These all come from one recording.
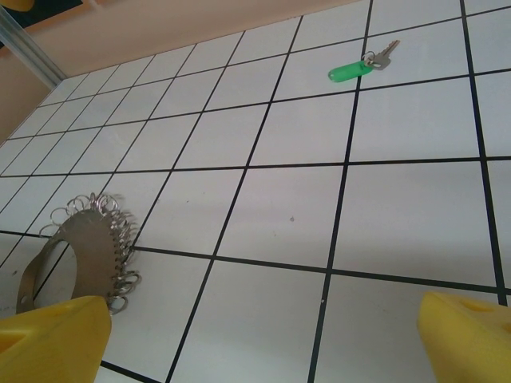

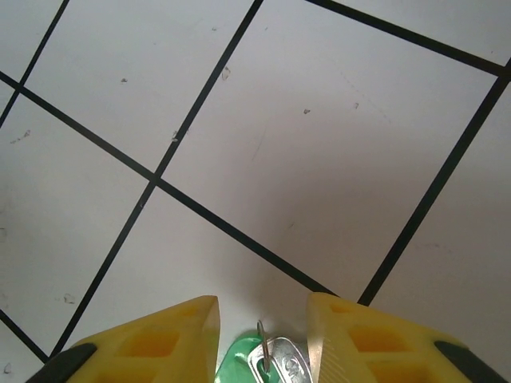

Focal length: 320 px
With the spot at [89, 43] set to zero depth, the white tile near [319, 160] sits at -3.5 centimeters.
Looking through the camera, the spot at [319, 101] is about 12.6 centimeters away.
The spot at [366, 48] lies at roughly 12.3 centimeters from the camera.
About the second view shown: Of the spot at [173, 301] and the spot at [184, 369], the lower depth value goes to the spot at [184, 369].
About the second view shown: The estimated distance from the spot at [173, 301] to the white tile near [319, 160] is 8.5 centimeters.
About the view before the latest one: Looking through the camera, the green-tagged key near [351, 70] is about 34.4 centimeters away.
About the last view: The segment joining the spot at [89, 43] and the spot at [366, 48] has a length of 13.4 centimeters.
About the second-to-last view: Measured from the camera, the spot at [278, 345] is 20.9 centimeters away.
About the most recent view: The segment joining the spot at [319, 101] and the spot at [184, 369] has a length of 10.5 centimeters.
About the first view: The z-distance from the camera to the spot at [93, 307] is 8.6 centimeters.
